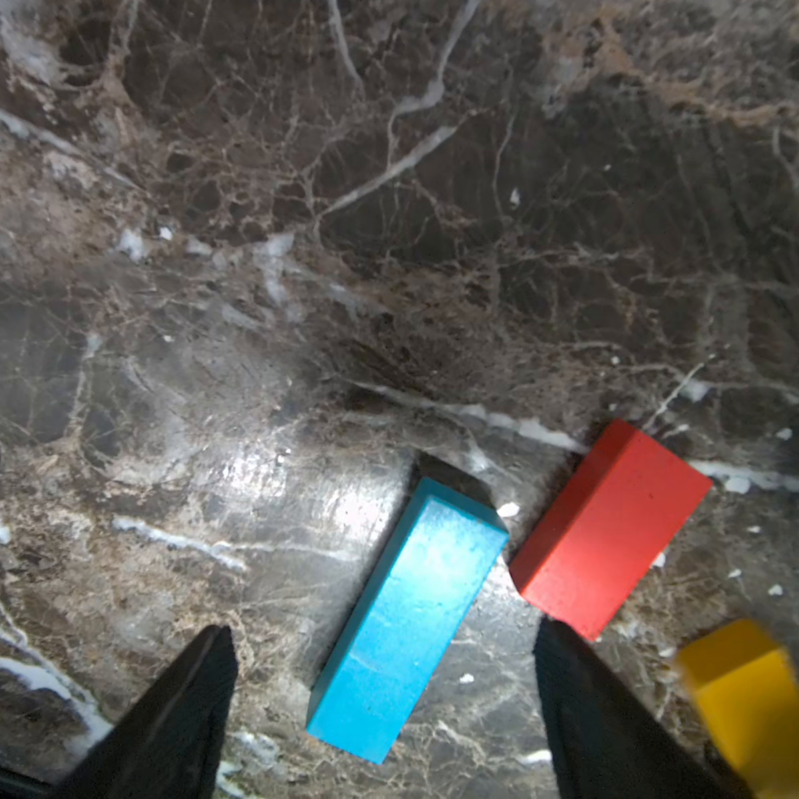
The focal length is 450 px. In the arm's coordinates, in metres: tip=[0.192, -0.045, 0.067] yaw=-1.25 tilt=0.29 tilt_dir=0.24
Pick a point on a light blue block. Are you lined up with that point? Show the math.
Light blue block: at (449, 539)
Going straight down, the gripper lands at: (374, 515)
Offset right in the image: about 0.023 m
Offset up in the image: about 0.000 m
Image right, in the arm's axes = (cos(yaw), sin(yaw)) = (cos(-1.25), sin(-1.25)) = (0.315, -0.949)
Image up, in the arm's axes = (-sin(yaw), cos(yaw)) = (0.949, 0.315)
Move = offset right * image right + offset up * image up = 0.023 * (0.315, -0.949) + 0.000 * (0.949, 0.315) = (0.007, -0.022) m
New position = tip + move = (0.192, -0.045) + (0.007, -0.022) = (0.199, -0.067) m
Length of the move = sqrt(0.007^2 + (-0.022)^2) = 0.023 m
Lined up (within 0.02 m)? 0.023 >= 0.02, so no
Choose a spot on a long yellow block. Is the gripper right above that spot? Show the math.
Long yellow block: at (737, 670)
Going straight down, the gripper lands at: (374, 515)
Offset right in the image: about 0.121 m
Offset up in the image: about -0.046 m
Image right, in the arm's axes = (cos(yaw), sin(yaw)) = (cos(-1.25), sin(-1.25)) = (0.315, -0.949)
Image up, in the arm's axes = (-sin(yaw), cos(yaw)) = (0.949, 0.315)
Move = offset right * image right + offset up * image up = 0.121 * (0.315, -0.949) + (-0.046) * (0.949, 0.315) = (-0.006, -0.129) m
New position = tip + move = (0.192, -0.045) + (-0.006, -0.129) = (0.186, -0.174) m
Length of the move = sqrt((-0.006)^2 + (-0.129)^2) = 0.129 m
Lined up (within 0.02 m)? 0.129 >= 0.02, so no
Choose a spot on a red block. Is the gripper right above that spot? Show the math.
Red block: at (630, 497)
Going straight down, the gripper lands at: (374, 515)
Offset right in the image: about 0.077 m
Offset up in the image: about 0.012 m
Image right, in the arm's axes = (cos(yaw), sin(yaw)) = (cos(-1.25), sin(-1.25)) = (0.315, -0.949)
Image up, in the arm's axes = (-sin(yaw), cos(yaw)) = (0.949, 0.315)
Move = offset right * image right + offset up * image up = 0.077 * (0.315, -0.949) + 0.012 * (0.949, 0.315) = (0.036, -0.069) m
New position = tip + move = (0.192, -0.045) + (0.036, -0.069) = (0.228, -0.114) m
Length of the move = sqrt(0.036^2 + (-0.069)^2) = 0.078 m
Lined up (within 0.02 m)? 0.078 >= 0.02, so no
